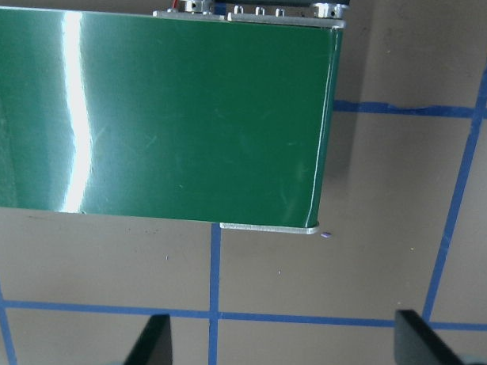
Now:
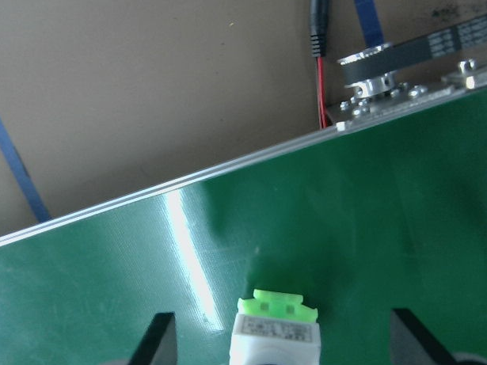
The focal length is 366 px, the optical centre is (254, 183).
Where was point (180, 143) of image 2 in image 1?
[89, 6]
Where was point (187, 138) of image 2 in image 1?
[95, 4]
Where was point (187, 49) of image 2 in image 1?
out of view
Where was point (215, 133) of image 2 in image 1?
[116, 8]
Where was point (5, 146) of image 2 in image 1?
out of view
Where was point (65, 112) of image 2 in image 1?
out of view
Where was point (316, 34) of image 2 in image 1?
out of view
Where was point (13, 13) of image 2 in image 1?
out of view
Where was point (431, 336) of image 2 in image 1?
on the gripper
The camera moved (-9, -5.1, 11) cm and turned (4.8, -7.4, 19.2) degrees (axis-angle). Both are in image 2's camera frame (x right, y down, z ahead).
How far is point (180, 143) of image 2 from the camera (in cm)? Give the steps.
In image 1: (89, 6)
Lens distortion: small
Without the rotation = (89, 6) rotated by (-4.8, 7.4, -19.2) degrees = (107, 101)
Shift in x = 107 - 180 = -73 px
Pixels from centre = 107 - 254 = -147 px
Depth = (focal length * move right - pixels from centre * move ahead) / shift = (366 * (-9) - (-147) * 11) / (-73) = (-3294 - (-1617)) / (-73) = -1677 / (-73) = 23.0 cm
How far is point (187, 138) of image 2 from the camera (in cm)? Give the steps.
In image 1: (95, 4)
Lens distortion: small
Without the rotation = (95, 4) rotated by (-4.8, 7.4, -19.2) degrees = (111, 97)
Shift in x = 111 - 187 = -76 px
Pixels from centre = 111 - 254 = -143 px
Depth = (focal length * move right - pixels from centre * move ahead) / shift = (366 * (-9) - (-143) * 11) / (-76) = (-3294 - (-1573)) / (-76) = -1721 / (-76) = 22.6 cm
